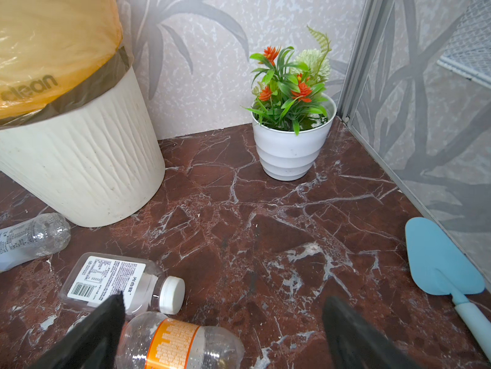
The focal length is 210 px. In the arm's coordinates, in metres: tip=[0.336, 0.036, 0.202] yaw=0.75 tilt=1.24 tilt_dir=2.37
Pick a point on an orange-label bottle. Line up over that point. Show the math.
Orange-label bottle: at (168, 355)
Going straight down, the gripper lands at: (243, 356)
Offset right in the picture ≈ -0.070 m
Offset up in the picture ≈ 0.000 m
Picture right, in the arm's axes = (cos(yaw), sin(yaw)) = (cos(0.75), sin(0.75)) = (0.732, 0.682)
Picture up, in the arm's axes = (-sin(yaw), cos(yaw)) = (-0.682, 0.732)
Move = offset right × picture right + offset up × picture up = -0.070 × (0.732, 0.682) + 0.000 × (-0.682, 0.732) = (-0.051, -0.048) m
Target = tip + move = (0.336, 0.036) + (-0.051, -0.048) = (0.285, -0.012) m
Length of the move = √((-0.051)² + (-0.048)²) = 0.070 m
Already lined up (within 0.02 m)? 0.070 ≥ 0.02, so no
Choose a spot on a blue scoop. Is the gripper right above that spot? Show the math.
Blue scoop: at (444, 273)
Going straight down, the gripper lands at: (243, 356)
Offset right in the picture ≈ 0.248 m
Offset up in the picture ≈ 0.071 m
Picture right, in the arm's axes = (cos(yaw), sin(yaw)) = (cos(0.75), sin(0.75)) = (0.732, 0.682)
Picture up, in the arm's axes = (-sin(yaw), cos(yaw)) = (-0.682, 0.732)
Move = offset right × picture right + offset up × picture up = 0.248 × (0.732, 0.682) + 0.071 × (-0.682, 0.732) = (0.133, 0.221) m
Target = tip + move = (0.336, 0.036) + (0.133, 0.221) = (0.469, 0.257) m
Length of the move = √(0.133² + 0.221²) = 0.258 m
Lined up (within 0.02 m)? 0.258 ≥ 0.02, so no
